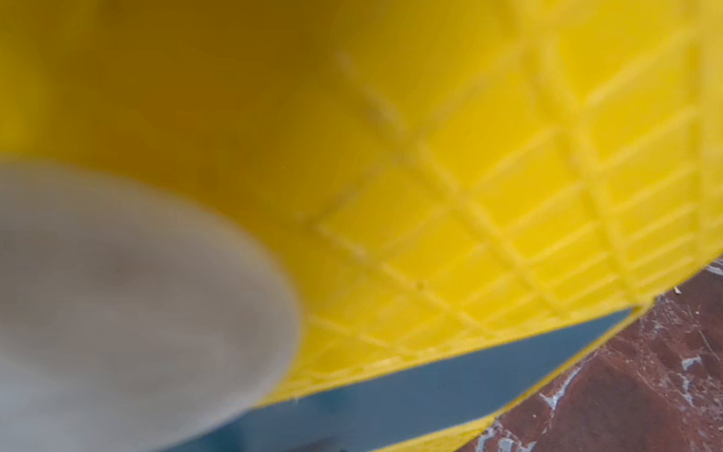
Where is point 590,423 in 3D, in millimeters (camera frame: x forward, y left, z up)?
(236, -115, -96)

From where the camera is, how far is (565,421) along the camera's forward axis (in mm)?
234

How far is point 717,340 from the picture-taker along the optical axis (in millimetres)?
285

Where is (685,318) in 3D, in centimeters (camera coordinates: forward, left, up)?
(29.0, -19.3, -5.4)

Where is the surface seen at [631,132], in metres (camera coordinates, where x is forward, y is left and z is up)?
(0.053, -0.029, 0.010)

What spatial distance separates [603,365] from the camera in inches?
10.19

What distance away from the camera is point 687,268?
0.297ft

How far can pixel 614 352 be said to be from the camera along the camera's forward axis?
266 millimetres

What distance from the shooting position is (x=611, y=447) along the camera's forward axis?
23.0 centimetres

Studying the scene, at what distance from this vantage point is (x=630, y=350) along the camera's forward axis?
0.269 meters

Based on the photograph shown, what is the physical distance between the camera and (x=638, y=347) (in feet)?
0.887

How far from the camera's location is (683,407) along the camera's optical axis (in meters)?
0.252
